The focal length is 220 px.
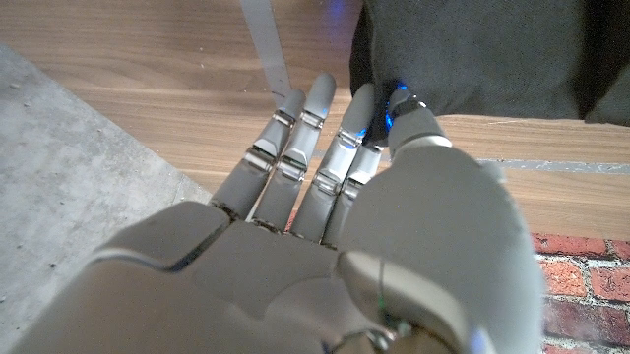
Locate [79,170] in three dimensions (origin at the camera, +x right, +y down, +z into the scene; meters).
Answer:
(-0.255, -0.014, 0.232)

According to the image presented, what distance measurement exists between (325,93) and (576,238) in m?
0.632

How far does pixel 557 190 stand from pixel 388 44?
0.325m

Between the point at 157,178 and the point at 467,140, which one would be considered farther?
the point at 157,178

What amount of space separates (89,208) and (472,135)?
41.0cm

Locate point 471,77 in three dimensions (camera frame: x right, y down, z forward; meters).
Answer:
(0.096, -0.063, 0.138)

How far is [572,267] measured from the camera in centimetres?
43.3

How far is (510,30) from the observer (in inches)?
4.80

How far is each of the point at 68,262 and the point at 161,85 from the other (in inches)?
8.00

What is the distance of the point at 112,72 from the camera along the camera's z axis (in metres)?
0.189

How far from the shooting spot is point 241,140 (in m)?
0.262

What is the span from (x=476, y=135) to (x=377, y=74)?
0.145m

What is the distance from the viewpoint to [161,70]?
18.1cm

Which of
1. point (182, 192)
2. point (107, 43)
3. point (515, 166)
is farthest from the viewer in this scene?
point (182, 192)

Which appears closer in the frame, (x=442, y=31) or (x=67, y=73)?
(x=442, y=31)

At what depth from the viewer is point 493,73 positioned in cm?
13.6

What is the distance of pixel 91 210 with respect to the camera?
24.6 cm

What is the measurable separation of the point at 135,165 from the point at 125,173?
0.65 inches

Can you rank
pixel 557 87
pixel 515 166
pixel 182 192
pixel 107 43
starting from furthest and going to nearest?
pixel 182 192 → pixel 515 166 → pixel 107 43 → pixel 557 87

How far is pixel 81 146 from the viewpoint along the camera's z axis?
0.232 m

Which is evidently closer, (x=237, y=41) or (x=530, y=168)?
(x=237, y=41)

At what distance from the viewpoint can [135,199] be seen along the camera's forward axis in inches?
11.71

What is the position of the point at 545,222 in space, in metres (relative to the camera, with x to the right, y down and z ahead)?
(0.405, 0.063, 0.391)
